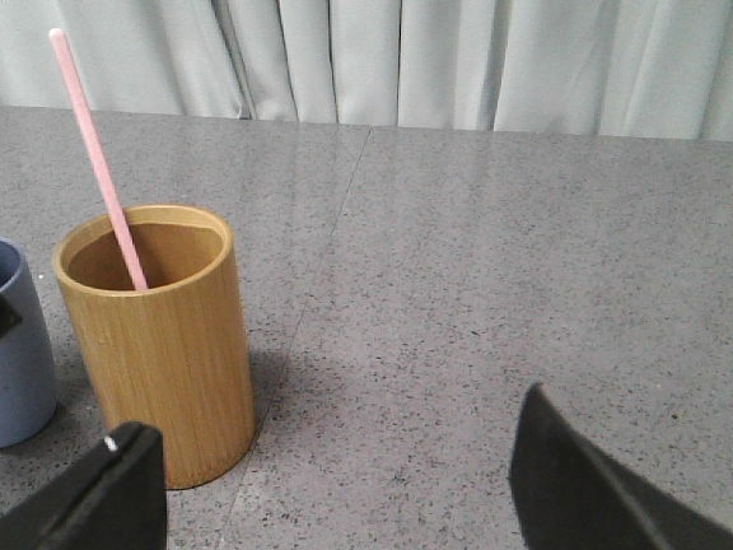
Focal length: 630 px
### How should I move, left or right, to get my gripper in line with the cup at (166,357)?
Left

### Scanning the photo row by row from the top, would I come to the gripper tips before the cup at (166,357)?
No

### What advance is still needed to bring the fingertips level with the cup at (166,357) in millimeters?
Around 159mm

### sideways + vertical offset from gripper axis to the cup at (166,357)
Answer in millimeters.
Left: 75mm and down: 58mm

